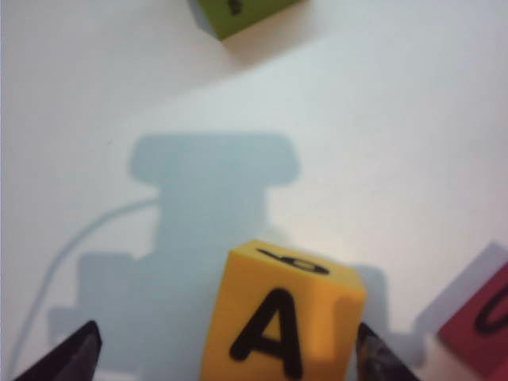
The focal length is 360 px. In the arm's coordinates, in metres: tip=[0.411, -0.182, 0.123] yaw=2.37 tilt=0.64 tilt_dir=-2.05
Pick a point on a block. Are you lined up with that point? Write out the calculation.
Block: at (284, 323)
Going straight down, the gripper lands at: (253, 309)
Offset right in the picture ≈ 0.011 m
Offset up in the picture ≈ -0.004 m
Picture right, in the arm's axes = (cos(yaw), sin(yaw)) = (cos(2.37), sin(2.37)) = (-0.717, 0.697)
Picture up, in the arm's axes = (-sin(yaw), cos(yaw)) = (-0.697, -0.717)
Move = offset right × picture right + offset up × picture up = 0.011 × (-0.717, 0.697) + (-0.004) × (-0.697, -0.717) = (-0.005, 0.011) m
Target = tip + move = (0.411, -0.182) + (-0.005, 0.011) = (0.406, -0.171) m
Distance to move = √((-0.005)² + 0.011²) = 0.012 m
Lined up (within 0.02 m)? 0.012 < 0.02, so yes
